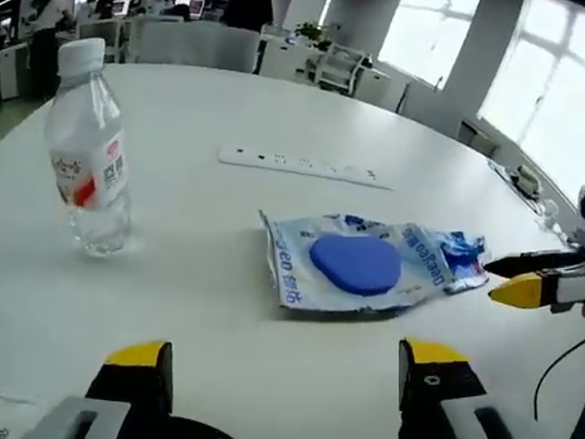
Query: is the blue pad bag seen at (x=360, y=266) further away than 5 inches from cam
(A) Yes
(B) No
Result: A
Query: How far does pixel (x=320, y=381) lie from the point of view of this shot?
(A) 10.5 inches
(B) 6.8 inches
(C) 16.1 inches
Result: B
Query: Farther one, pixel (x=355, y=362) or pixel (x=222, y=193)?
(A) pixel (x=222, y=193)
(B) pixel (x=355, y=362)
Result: A
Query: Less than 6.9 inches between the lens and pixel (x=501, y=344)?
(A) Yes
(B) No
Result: B
